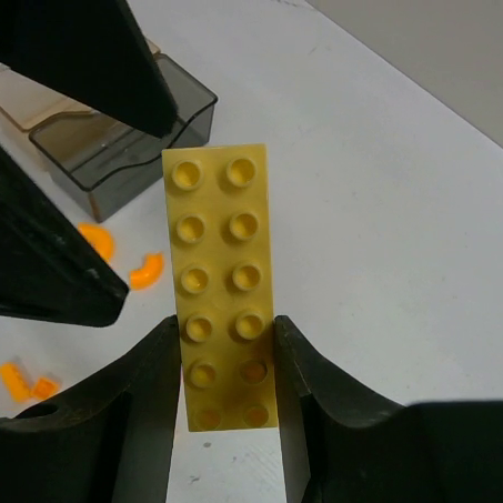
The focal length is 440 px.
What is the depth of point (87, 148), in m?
0.443
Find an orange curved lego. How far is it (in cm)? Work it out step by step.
Pixel: (142, 278)
Endpoints: (132, 288), (163, 255)
Span in pixels = sqrt((163 - 132)**2 + (288 - 255)**2) = 45 px
Physical span ~ 4.1 cm
Distance = focal length * physical span / span in pixels = 440 * 4.1 / 45 = 40.1 cm
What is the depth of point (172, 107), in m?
0.158
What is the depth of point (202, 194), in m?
0.135
